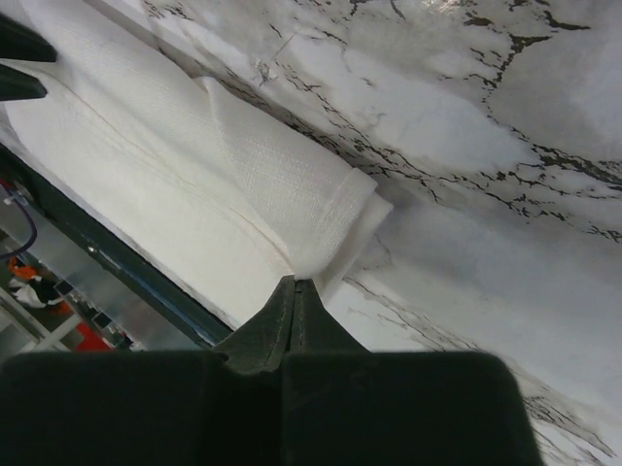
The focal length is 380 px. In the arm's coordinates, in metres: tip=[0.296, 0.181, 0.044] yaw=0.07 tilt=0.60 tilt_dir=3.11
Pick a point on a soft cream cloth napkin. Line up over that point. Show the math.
Soft cream cloth napkin: at (231, 203)
Going straight down, the gripper lands at: (339, 237)
Offset right in the picture ~ -0.050 m
Offset up in the picture ~ 0.004 m
Picture right, in the arm's axes = (cos(yaw), sin(yaw)) = (cos(0.07), sin(0.07)) = (0.998, 0.070)
Picture up, in the arm's axes = (-sin(yaw), cos(yaw)) = (-0.070, 0.998)
Move = offset right * picture right + offset up * picture up = -0.050 * (0.998, 0.070) + 0.004 * (-0.070, 0.998) = (-0.050, 0.000) m
Goal = tip + move = (0.296, 0.181) + (-0.050, 0.000) = (0.246, 0.181) m
Length of the move = sqrt((-0.050)**2 + 0.000**2) = 0.050 m
Lined up already (within 0.02 m)? 0.050 >= 0.02, so no
